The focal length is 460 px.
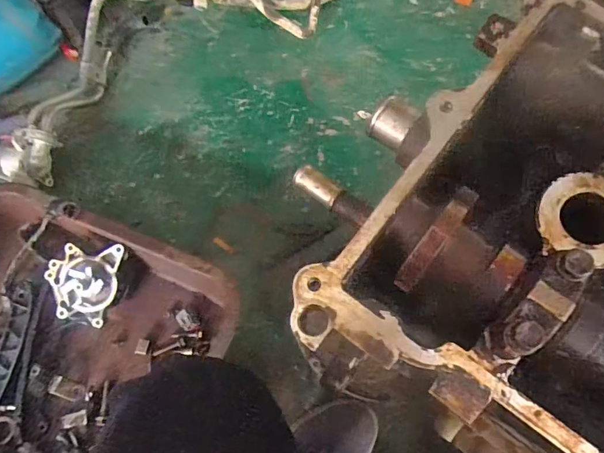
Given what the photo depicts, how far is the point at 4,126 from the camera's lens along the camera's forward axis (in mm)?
880

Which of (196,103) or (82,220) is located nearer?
(82,220)

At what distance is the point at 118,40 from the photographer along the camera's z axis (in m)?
0.91

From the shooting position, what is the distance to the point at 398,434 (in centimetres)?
62.8

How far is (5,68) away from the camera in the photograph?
82.0 cm

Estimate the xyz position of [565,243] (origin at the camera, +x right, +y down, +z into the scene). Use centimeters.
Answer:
(11.5, 0.7, 19.7)

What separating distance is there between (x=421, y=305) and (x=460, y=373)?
1.24 inches

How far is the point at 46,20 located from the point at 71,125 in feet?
0.73

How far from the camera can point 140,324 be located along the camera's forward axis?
70.5cm

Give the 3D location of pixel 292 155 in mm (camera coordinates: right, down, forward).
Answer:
(-16, -128, 831)

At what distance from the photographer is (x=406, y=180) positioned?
0.21 metres

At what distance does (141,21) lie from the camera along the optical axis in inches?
36.65

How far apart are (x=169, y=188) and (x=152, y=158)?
0.06 metres

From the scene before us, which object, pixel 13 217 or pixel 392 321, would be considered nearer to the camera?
pixel 392 321

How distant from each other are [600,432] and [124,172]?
2.562ft

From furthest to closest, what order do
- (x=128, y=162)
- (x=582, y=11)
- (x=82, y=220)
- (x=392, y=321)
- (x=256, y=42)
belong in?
(x=256, y=42) > (x=128, y=162) > (x=82, y=220) > (x=582, y=11) > (x=392, y=321)

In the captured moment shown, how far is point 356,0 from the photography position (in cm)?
100.6

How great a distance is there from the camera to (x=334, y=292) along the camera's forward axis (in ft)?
0.67

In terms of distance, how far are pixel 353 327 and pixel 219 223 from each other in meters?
0.59

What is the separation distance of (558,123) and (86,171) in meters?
0.78

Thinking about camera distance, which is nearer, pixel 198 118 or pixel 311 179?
pixel 311 179

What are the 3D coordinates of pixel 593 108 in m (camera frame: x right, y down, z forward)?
(0.131, -0.053, 0.204)

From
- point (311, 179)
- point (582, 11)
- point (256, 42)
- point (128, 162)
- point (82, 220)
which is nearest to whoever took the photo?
point (582, 11)
